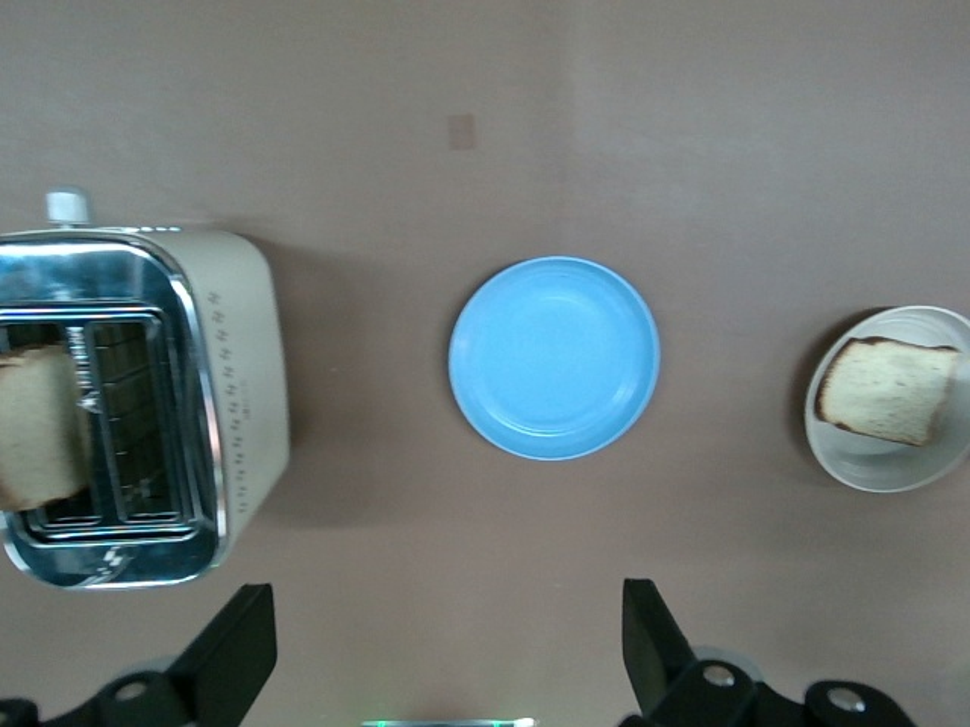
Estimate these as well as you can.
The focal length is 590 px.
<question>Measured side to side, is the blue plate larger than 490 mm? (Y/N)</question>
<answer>N</answer>
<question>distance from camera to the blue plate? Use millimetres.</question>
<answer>574 mm</answer>
